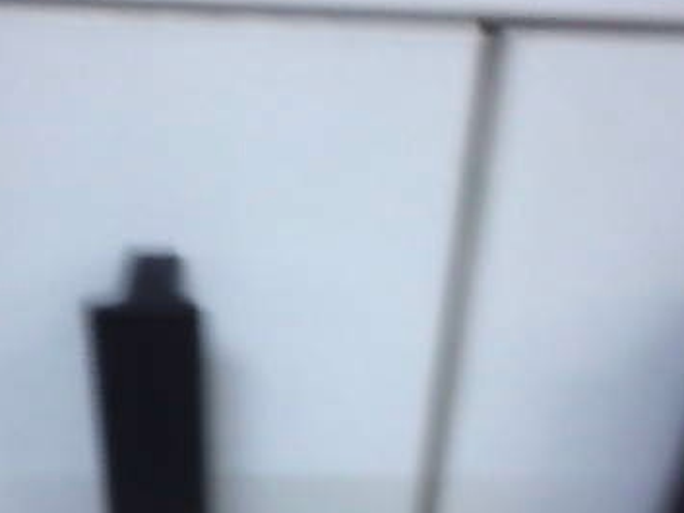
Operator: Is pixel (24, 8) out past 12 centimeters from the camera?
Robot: No.
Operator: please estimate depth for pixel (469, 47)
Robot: About 9.6 centimeters.
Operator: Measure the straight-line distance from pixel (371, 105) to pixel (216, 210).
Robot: About 2.1 centimeters.
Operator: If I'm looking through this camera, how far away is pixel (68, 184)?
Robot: About 9.9 centimeters.
